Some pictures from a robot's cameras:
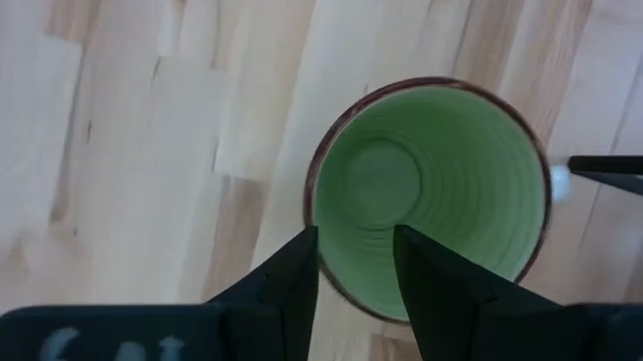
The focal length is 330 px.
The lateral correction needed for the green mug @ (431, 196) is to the right.
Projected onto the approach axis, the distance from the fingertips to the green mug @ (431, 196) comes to 8 centimeters.
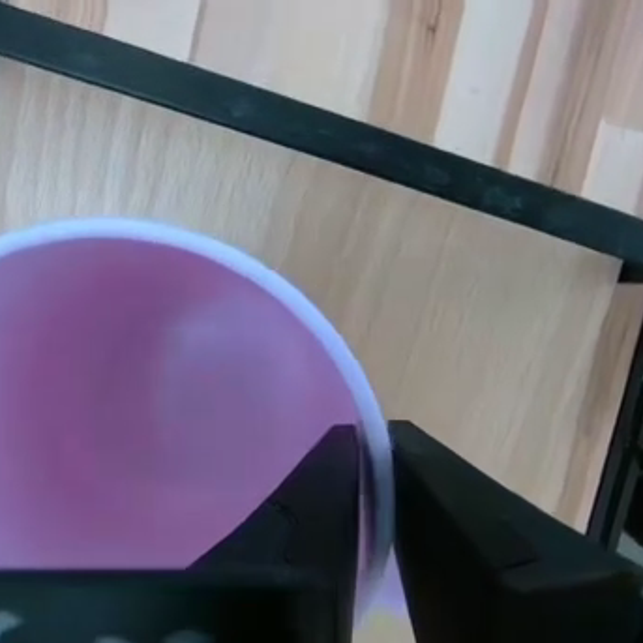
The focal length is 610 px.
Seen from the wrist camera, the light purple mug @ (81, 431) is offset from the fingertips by 7 centimeters left.
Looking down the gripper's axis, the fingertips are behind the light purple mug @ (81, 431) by 3 centimeters.
